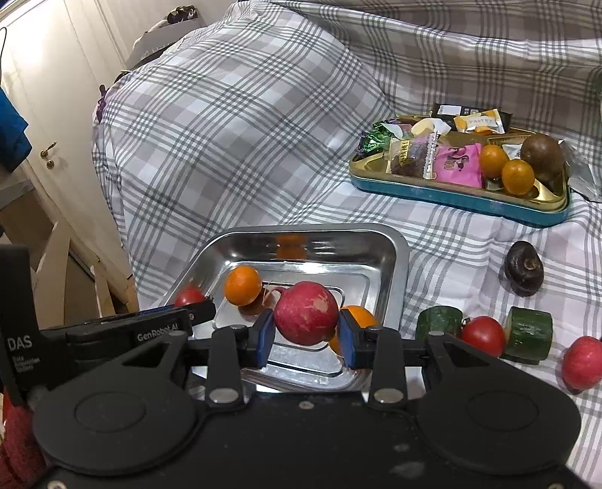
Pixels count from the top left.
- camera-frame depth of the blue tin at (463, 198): 10.8 inches
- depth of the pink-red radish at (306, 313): 4.9 inches
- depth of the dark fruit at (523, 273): 7.1 inches
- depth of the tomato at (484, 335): 6.3 inches
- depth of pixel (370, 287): 10.0 inches
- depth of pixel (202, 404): 2.0 inches
